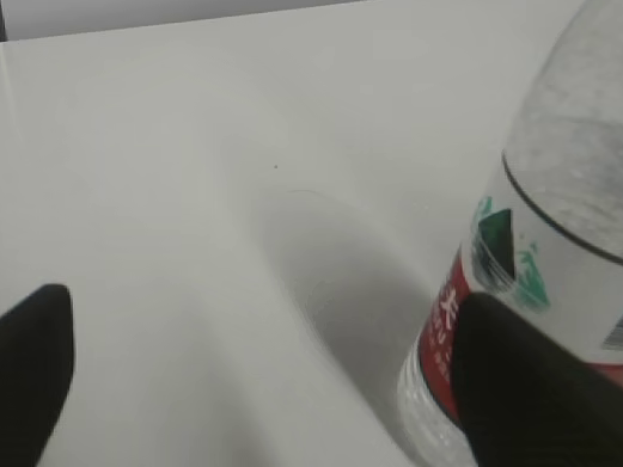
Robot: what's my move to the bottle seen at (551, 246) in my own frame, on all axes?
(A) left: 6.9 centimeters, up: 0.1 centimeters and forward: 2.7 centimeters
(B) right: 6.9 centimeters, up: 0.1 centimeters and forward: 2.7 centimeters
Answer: (B) right: 6.9 centimeters, up: 0.1 centimeters and forward: 2.7 centimeters
